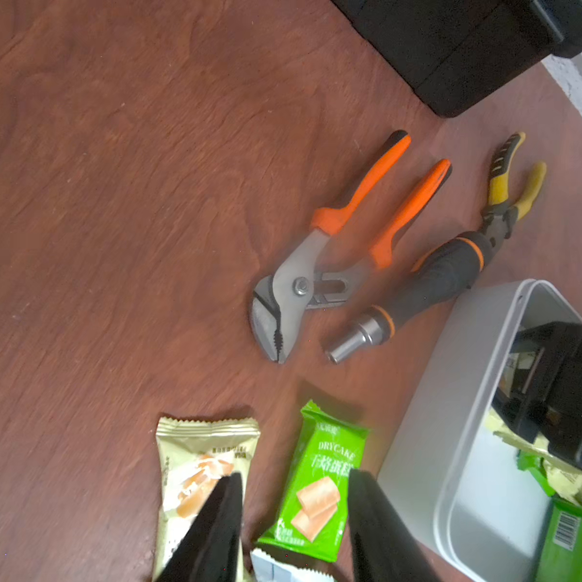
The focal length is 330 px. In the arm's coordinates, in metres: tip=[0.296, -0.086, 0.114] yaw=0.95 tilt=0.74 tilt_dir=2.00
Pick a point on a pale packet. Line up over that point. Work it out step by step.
Pale packet: at (193, 463)
Where the gripper would land: (228, 419)
Error right in the picture ≈ -0.019 m
Error up in the picture ≈ -0.017 m
Picture right, in the arm's axes = (cos(yaw), sin(yaw)) = (cos(0.95), sin(0.95)) = (0.582, 0.813)
Picture up, in the arm's axes = (-sin(yaw), cos(yaw)) = (-0.813, 0.582)
Move = error right · picture right + error up · picture up = -0.019 · (0.582, 0.813) + (-0.017) · (-0.813, 0.582) = (0.003, -0.025) m
Target = tip + move = (0.296, -0.086) + (0.003, -0.025) = (0.299, -0.111) m
Length of the move = √(0.003² + (-0.025)²) = 0.025 m
Lined up already (within 0.02 m)? 0.025 ≥ 0.02, so no
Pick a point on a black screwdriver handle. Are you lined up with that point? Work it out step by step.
Black screwdriver handle: at (435, 282)
Where the gripper would land: (228, 419)
Error right in the picture ≈ 0.136 m
Error up in the picture ≈ 0.079 m
Picture right, in the arm's axes = (cos(yaw), sin(yaw)) = (cos(0.95), sin(0.95)) = (0.582, 0.813)
Picture up, in the arm's axes = (-sin(yaw), cos(yaw)) = (-0.813, 0.582)
Move = error right · picture right + error up · picture up = 0.136 · (0.582, 0.813) + 0.079 · (-0.813, 0.582) = (0.015, 0.157) m
Target = tip + move = (0.296, -0.086) + (0.015, 0.157) = (0.311, 0.071) m
Length of the move = √(0.015² + 0.157²) = 0.158 m
Lined up (within 0.02 m)? 0.158 ≥ 0.02, so no
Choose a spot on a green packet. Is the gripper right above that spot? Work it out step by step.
Green packet: at (314, 478)
Where the gripper would land: (228, 419)
Error right in the picture ≈ 0.048 m
Error up in the picture ≈ -0.033 m
Picture right, in the arm's axes = (cos(yaw), sin(yaw)) = (cos(0.95), sin(0.95)) = (0.582, 0.813)
Picture up, in the arm's axes = (-sin(yaw), cos(yaw)) = (-0.813, 0.582)
Move = error right · picture right + error up · picture up = 0.048 · (0.582, 0.813) + (-0.033) · (-0.813, 0.582) = (0.055, 0.020) m
Target = tip + move = (0.296, -0.086) + (0.055, 0.020) = (0.351, -0.066) m
Length of the move = √(0.055² + 0.020²) = 0.059 m
Lined up (within 0.02 m)? 0.059 ≥ 0.02, so no
